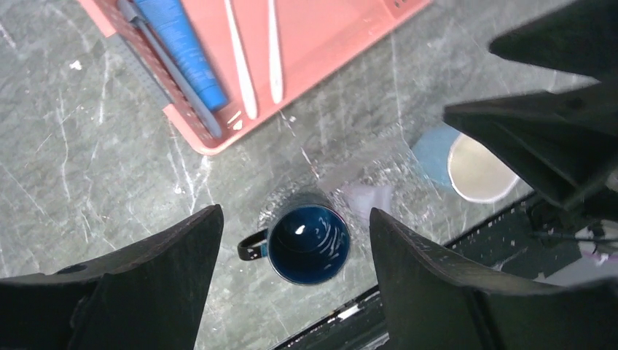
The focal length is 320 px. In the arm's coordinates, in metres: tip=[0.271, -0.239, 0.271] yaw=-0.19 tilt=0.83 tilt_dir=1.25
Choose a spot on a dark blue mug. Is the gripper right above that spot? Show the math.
Dark blue mug: pixel (303, 243)
Going straight down, the gripper lands at: (275, 176)
Gap right in the image ≈ 0.036 m
Gap up in the image ≈ -0.088 m
Image right, in the arm's axes = (cos(yaw), sin(yaw)) = (cos(-0.19), sin(-0.19)) = (0.982, -0.189)
Image up, in the arm's axes = (-sin(yaw), cos(yaw)) = (0.189, 0.982)
Move = gap right * image right + gap up * image up = 0.036 * (0.982, -0.189) + (-0.088) * (0.189, 0.982) = (0.019, -0.093) m
New position = tip + move = (0.271, -0.239) + (0.019, -0.093) = (0.290, -0.332) m
Length of the move = sqrt(0.019^2 + (-0.093)^2) = 0.095 m
Lined up (within 0.02 m)? 0.095 >= 0.02, so no
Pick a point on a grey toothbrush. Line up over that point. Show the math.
Grey toothbrush: pixel (140, 22)
Going straight down, the gripper lands at: (275, 176)
Gap right in the image ≈ -0.152 m
Gap up in the image ≈ 0.173 m
Image right, in the arm's axes = (cos(yaw), sin(yaw)) = (cos(-0.19), sin(-0.19)) = (0.982, -0.189)
Image up, in the arm's axes = (-sin(yaw), cos(yaw)) = (0.189, 0.982)
Move = gap right * image right + gap up * image up = -0.152 * (0.982, -0.189) + 0.173 * (0.189, 0.982) = (-0.117, 0.199) m
New position = tip + move = (0.271, -0.239) + (-0.117, 0.199) = (0.154, -0.040) m
Length of the move = sqrt((-0.117)^2 + 0.199^2) = 0.231 m
Lined up before moving (within 0.02 m)? 0.231 >= 0.02, so no
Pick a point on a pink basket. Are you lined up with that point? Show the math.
Pink basket: pixel (329, 28)
Going straight down, the gripper lands at: (275, 176)
Gap right in the image ≈ 0.064 m
Gap up in the image ≈ 0.183 m
Image right, in the arm's axes = (cos(yaw), sin(yaw)) = (cos(-0.19), sin(-0.19)) = (0.982, -0.189)
Image up, in the arm's axes = (-sin(yaw), cos(yaw)) = (0.189, 0.982)
Move = gap right * image right + gap up * image up = 0.064 * (0.982, -0.189) + 0.183 * (0.189, 0.982) = (0.097, 0.168) m
New position = tip + move = (0.271, -0.239) + (0.097, 0.168) = (0.368, -0.071) m
Length of the move = sqrt(0.097^2 + 0.168^2) = 0.194 m
Lined up (within 0.02 m)? 0.194 >= 0.02, so no
